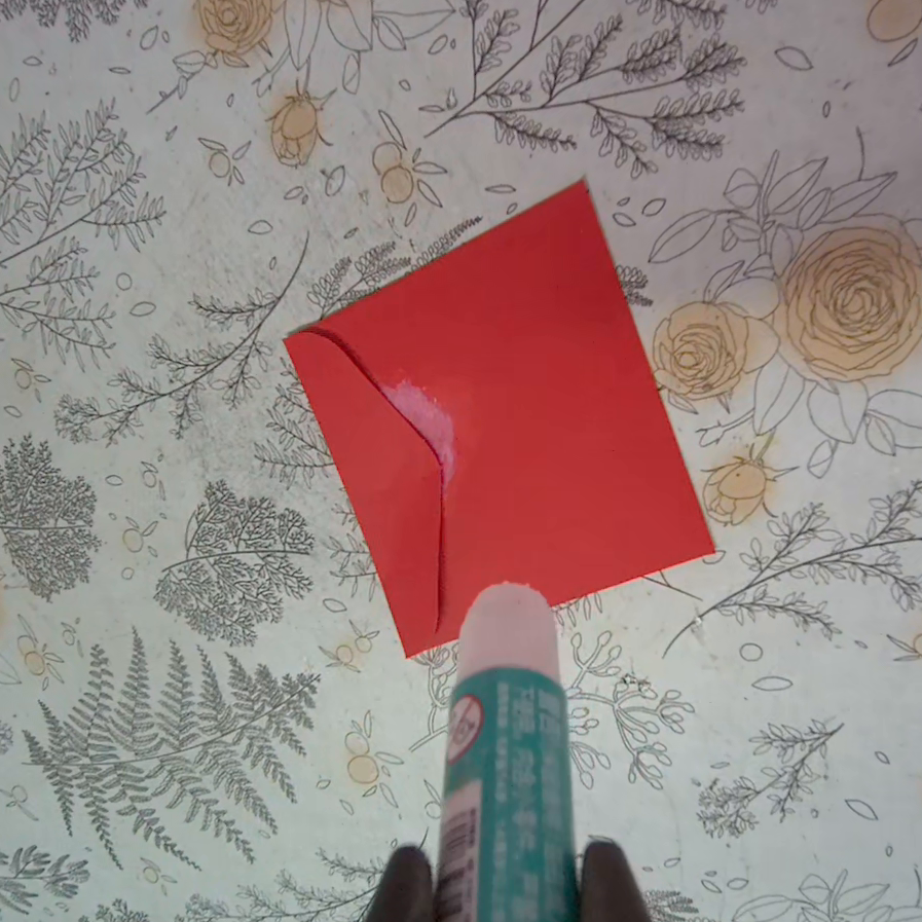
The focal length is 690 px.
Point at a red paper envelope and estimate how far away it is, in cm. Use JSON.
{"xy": [483, 392], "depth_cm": 20.9}
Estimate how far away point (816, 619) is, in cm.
19.4
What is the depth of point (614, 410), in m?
0.199
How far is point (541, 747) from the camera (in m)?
0.093
